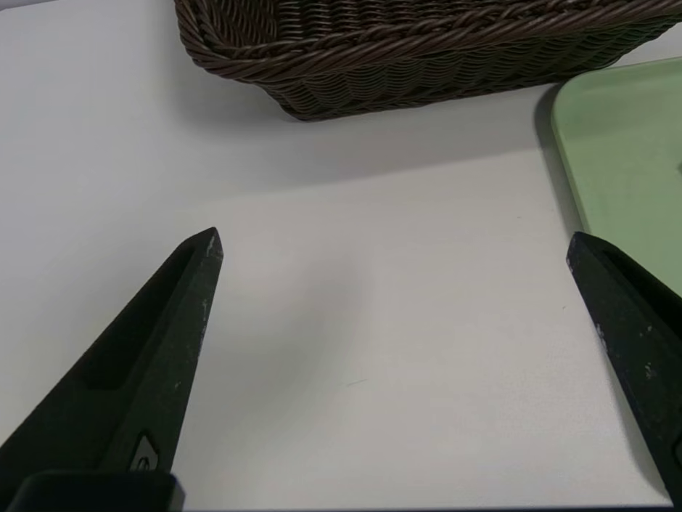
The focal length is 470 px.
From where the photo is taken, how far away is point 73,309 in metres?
0.308

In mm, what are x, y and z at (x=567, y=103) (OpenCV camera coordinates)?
(153, -103, 308)

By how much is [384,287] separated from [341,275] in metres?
0.028

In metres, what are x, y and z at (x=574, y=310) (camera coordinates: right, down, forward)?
(0.137, 0.032, 0.267)

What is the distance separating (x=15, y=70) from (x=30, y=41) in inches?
1.20

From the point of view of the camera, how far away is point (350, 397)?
26.7 centimetres

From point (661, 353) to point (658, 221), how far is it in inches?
9.46

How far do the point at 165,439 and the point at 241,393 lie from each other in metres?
0.200

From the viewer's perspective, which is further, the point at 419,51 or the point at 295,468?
the point at 295,468

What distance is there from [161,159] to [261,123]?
0.076 m

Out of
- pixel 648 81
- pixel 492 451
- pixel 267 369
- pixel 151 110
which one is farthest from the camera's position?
pixel 151 110

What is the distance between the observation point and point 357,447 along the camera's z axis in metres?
0.258

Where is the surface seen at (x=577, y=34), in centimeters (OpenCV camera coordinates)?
(13.4, -12.5, 25.9)

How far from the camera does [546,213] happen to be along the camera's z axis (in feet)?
0.951

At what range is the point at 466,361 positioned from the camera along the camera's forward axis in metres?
0.266

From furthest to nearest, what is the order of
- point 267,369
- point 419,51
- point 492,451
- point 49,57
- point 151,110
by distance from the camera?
1. point 49,57
2. point 151,110
3. point 267,369
4. point 492,451
5. point 419,51

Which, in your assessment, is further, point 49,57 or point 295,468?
point 49,57

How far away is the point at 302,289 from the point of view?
11.52 inches

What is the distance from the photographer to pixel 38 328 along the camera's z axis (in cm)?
30.6

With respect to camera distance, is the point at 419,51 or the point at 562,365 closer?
the point at 419,51

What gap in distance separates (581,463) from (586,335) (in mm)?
69

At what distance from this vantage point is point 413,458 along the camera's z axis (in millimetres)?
252

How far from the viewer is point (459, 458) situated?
24.9 cm
